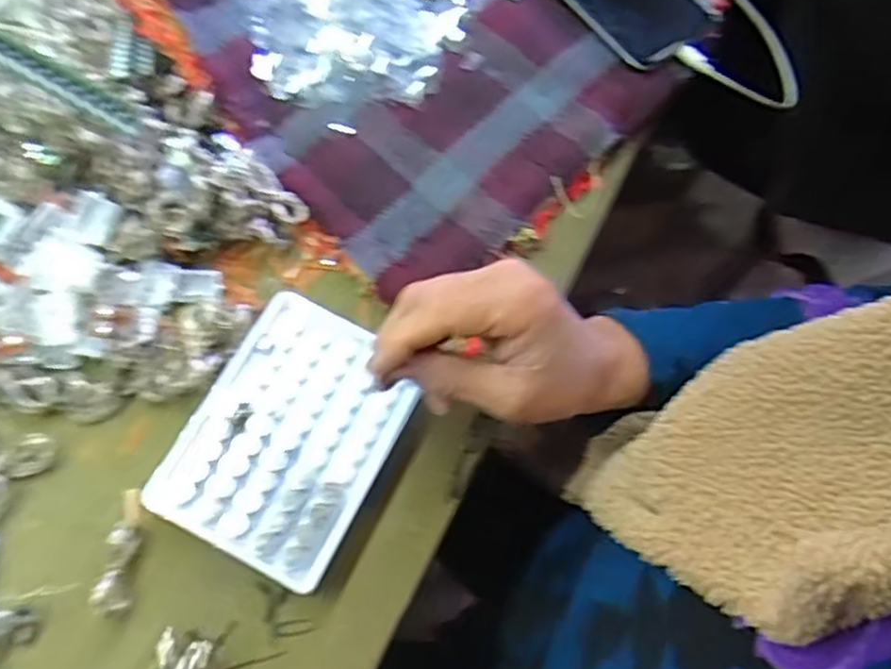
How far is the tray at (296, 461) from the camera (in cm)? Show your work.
Opposite edges: (350, 320), (223, 552)
Real span ≈ 13.3 cm
Apparent span = √((350 - 223)² + (552 - 320)²) = 264 px
Focal length ≈ 740 px
Depth = focal length · real span / apparent span = 740 · 13.3 / 264 = 37.3 cm
